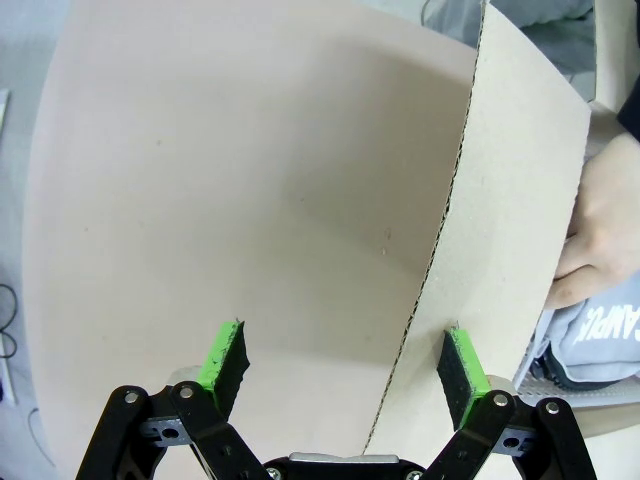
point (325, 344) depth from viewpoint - 0.30 metres
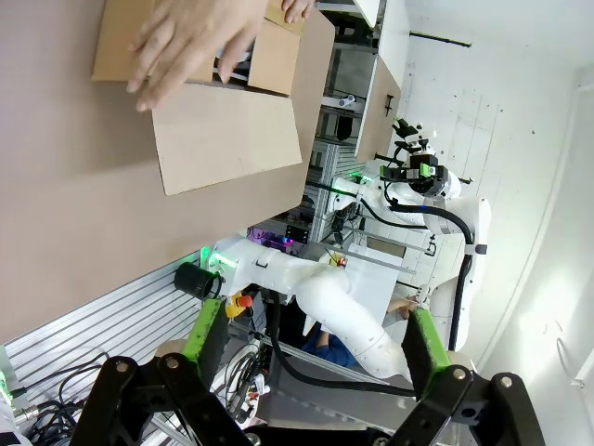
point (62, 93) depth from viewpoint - 0.30 metres
